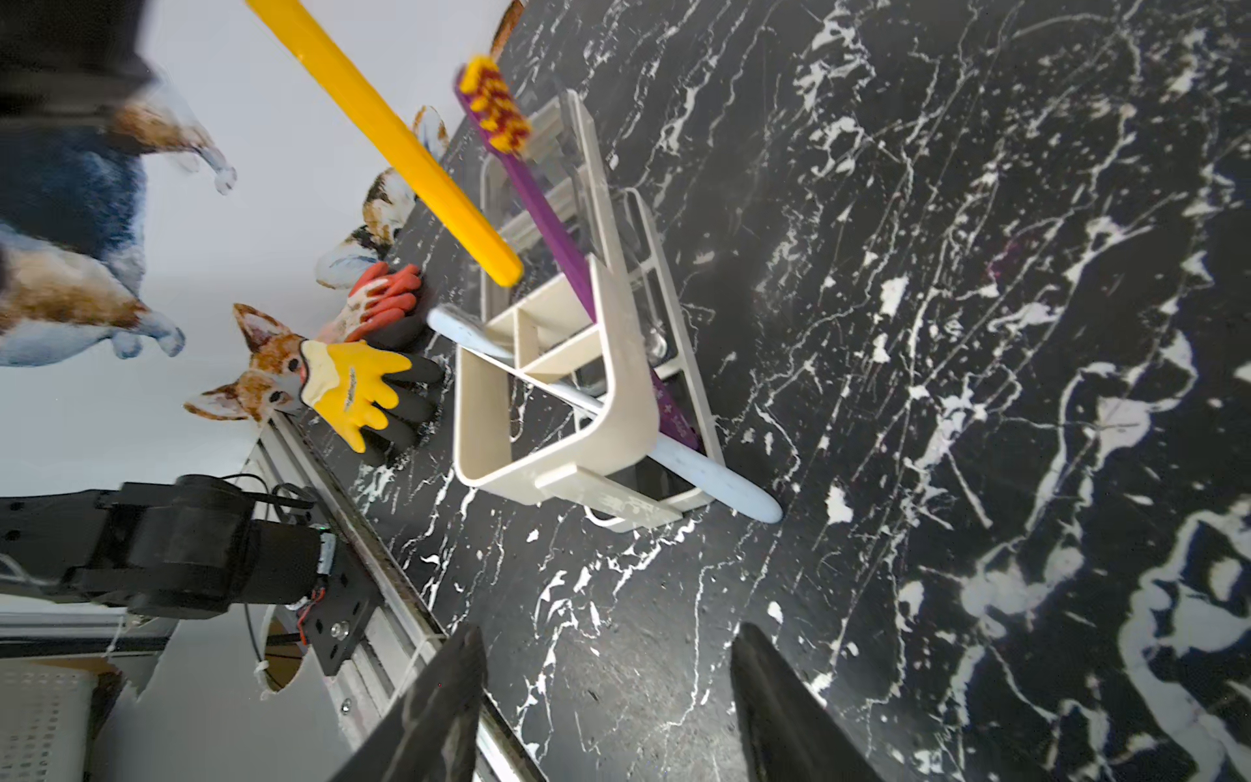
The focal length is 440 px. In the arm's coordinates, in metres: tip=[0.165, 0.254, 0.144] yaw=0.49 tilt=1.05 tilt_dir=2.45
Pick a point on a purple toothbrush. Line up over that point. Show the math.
Purple toothbrush: at (542, 210)
Spot straight below the gripper: (774, 642)
Gap right in the image ≈ -0.025 m
Gap up in the image ≈ 0.131 m
Image right, in the arm's axes = (cos(yaw), sin(yaw)) = (cos(0.49), sin(0.49)) = (0.882, 0.471)
Image up, in the arm's axes = (-sin(yaw), cos(yaw)) = (-0.471, 0.882)
Move = gap right × image right + gap up × image up = -0.025 × (0.882, 0.471) + 0.131 × (-0.471, 0.882) = (-0.084, 0.104) m
Target = tip + move = (0.165, 0.254) + (-0.084, 0.104) = (0.081, 0.358) m
Length of the move = √((-0.084)² + 0.104²) = 0.134 m
Lined up before the move (within 0.02 m)? 0.134 ≥ 0.02, so no
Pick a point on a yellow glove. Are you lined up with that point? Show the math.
Yellow glove: at (358, 393)
Spot straight below the gripper: (774, 642)
Gap right in the image ≈ -0.359 m
Gap up in the image ≈ 0.197 m
Image right, in the arm's axes = (cos(yaw), sin(yaw)) = (cos(0.49), sin(0.49)) = (0.882, 0.471)
Image up, in the arm's axes = (-sin(yaw), cos(yaw)) = (-0.471, 0.882)
Move = gap right × image right + gap up × image up = -0.359 × (0.882, 0.471) + 0.197 × (-0.471, 0.882) = (-0.409, 0.005) m
Target = tip + move = (0.165, 0.254) + (-0.409, 0.005) = (-0.244, 0.259) m
Length of the move = √((-0.409)² + 0.005²) = 0.409 m
Lined up (within 0.02 m)? 0.409 ≥ 0.02, so no
